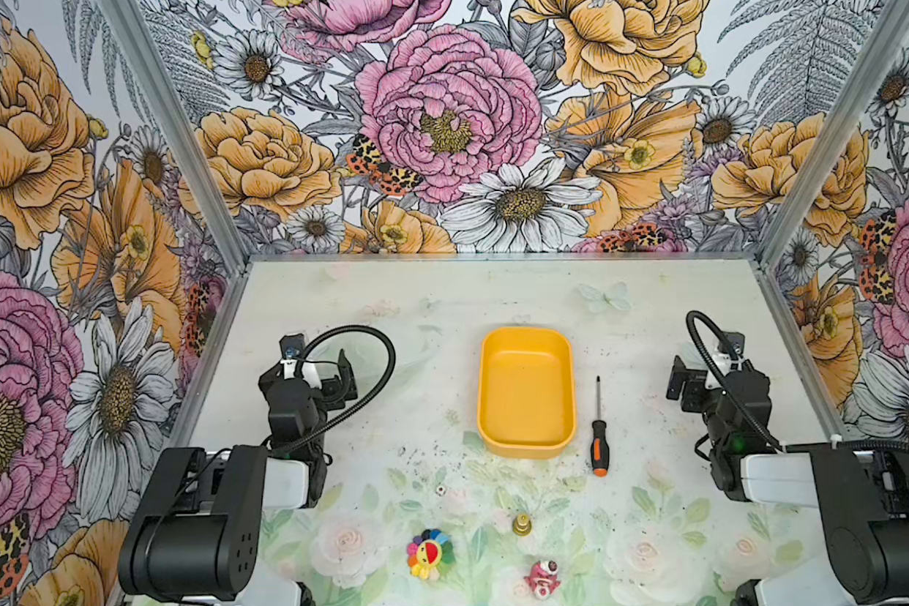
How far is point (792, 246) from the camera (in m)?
1.193
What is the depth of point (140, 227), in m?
0.928
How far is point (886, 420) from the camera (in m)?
0.925
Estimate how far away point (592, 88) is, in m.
0.980
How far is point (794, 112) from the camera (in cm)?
101.6
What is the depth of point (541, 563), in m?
0.776
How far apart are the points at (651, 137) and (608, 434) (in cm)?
56.0
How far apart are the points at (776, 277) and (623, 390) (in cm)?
52.1
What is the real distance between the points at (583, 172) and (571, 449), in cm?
54.3
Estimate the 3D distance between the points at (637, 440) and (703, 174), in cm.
55.3
